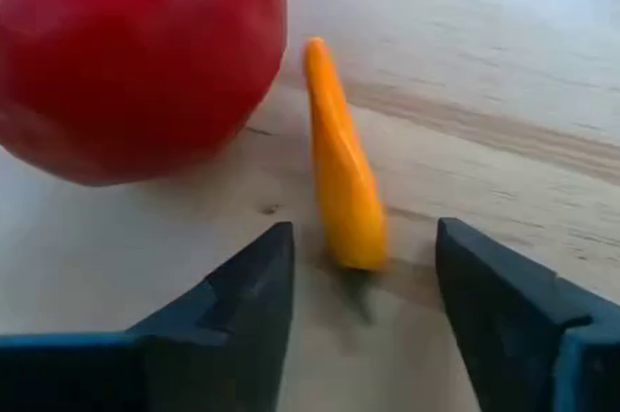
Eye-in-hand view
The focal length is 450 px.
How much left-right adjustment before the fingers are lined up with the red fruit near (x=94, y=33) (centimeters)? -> 4.7 cm to the left.
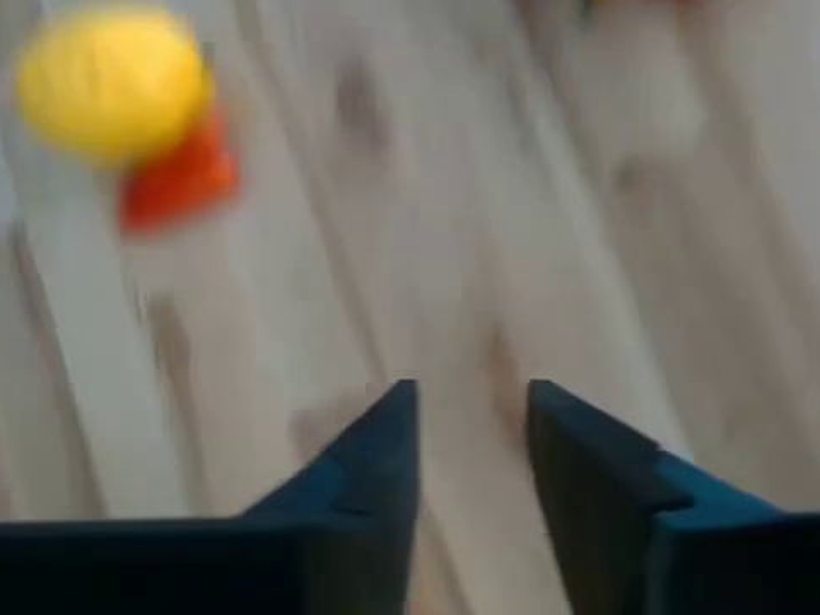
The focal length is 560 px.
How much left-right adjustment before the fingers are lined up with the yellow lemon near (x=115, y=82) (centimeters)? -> 11.5 cm to the left.
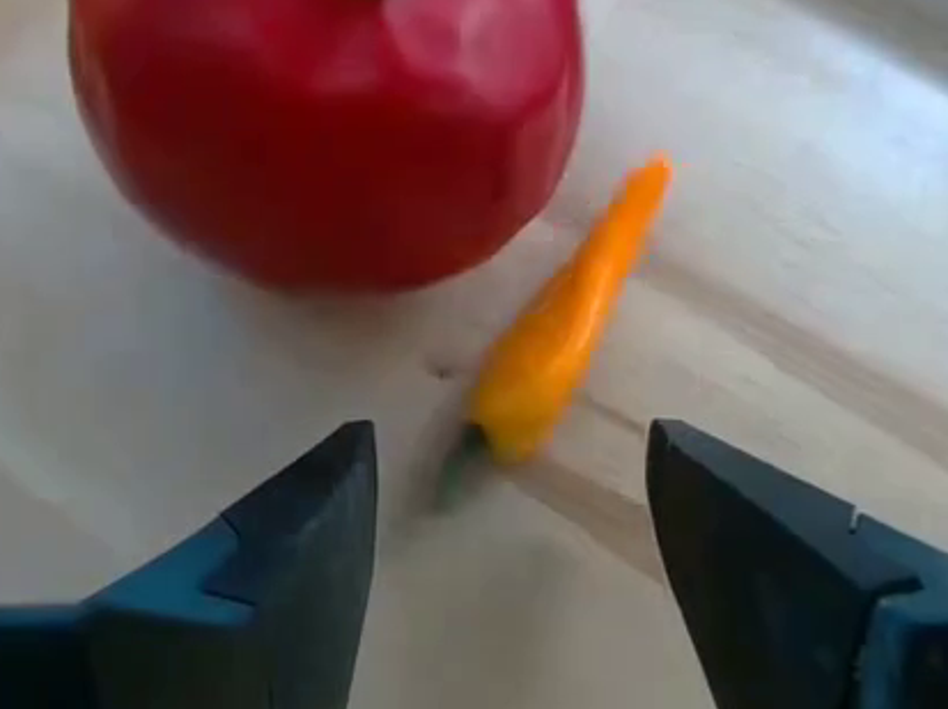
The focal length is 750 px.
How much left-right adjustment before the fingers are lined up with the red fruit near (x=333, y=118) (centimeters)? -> 2.3 cm to the left.
